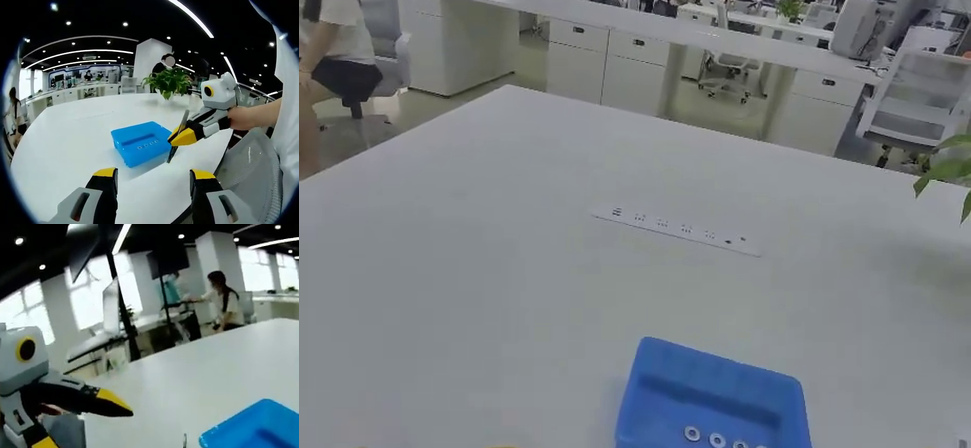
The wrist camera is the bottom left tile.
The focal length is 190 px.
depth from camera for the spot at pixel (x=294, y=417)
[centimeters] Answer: 15.9
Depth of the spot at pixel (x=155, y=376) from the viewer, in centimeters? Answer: 54.1
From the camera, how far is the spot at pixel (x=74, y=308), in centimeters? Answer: 404.7
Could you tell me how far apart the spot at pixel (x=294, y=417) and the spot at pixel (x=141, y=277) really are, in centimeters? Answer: 455.4
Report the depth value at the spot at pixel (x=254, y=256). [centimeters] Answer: 463.4
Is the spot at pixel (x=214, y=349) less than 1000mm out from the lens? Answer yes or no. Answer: yes
